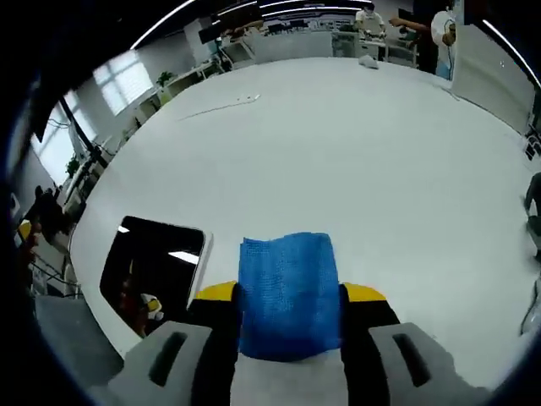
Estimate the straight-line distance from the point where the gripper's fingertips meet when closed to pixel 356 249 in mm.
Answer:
60

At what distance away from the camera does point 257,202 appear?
0.636 feet

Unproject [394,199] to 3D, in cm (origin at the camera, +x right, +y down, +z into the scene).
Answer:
(12.2, -0.7, 16.3)

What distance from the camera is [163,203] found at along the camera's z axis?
0.229 meters

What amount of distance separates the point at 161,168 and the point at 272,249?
30.0cm

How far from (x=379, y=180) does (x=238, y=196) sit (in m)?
0.165

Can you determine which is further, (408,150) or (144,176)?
(144,176)

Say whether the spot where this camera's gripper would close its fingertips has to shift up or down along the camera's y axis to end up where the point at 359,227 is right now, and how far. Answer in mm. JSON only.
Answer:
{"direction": "up", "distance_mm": 35}

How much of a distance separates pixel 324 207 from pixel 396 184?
92mm

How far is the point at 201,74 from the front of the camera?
3.130 m

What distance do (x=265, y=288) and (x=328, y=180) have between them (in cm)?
13.4

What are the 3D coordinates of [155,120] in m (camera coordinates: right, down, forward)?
(-0.574, -0.391, 0.592)

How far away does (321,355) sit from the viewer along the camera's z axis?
0.322ft

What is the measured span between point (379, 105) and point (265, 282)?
373 mm

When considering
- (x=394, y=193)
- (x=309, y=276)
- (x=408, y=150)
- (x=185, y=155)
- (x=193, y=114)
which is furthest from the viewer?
(x=193, y=114)

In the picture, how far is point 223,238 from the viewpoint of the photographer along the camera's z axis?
0.176 metres

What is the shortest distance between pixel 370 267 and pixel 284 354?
0.323 ft

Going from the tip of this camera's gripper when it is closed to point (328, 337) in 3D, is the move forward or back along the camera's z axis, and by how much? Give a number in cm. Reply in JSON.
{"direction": "back", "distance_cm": 4.2}

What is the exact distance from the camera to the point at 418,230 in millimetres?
138

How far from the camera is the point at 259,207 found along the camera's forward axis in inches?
7.44

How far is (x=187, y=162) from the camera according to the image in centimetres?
27.5

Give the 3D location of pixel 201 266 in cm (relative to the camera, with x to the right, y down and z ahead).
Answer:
(-8.0, 6.1, 16.0)

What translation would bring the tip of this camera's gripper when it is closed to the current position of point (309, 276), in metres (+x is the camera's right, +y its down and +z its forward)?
(0.008, -0.008, -0.015)

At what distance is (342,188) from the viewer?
0.184 meters

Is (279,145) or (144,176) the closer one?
(279,145)

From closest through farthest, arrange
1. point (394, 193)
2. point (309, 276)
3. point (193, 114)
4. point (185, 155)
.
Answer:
point (309, 276) → point (394, 193) → point (185, 155) → point (193, 114)

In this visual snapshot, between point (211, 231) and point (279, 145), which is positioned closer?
point (211, 231)
